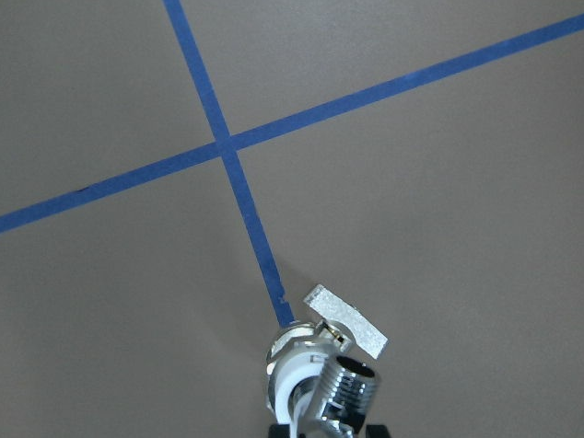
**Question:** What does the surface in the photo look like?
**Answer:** It is a plain grey surface marked with crossing blue lines.

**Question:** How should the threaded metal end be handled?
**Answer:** Hold it firmly without scraping or knocking the threads, so they don't get damaged.

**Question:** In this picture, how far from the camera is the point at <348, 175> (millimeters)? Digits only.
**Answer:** 268

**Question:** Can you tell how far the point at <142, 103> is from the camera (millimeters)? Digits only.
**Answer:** 267

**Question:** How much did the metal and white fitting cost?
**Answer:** Can't tell from the photo.

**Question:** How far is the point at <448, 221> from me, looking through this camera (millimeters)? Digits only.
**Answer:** 268

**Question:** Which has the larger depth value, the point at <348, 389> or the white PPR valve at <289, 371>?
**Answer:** white PPR valve

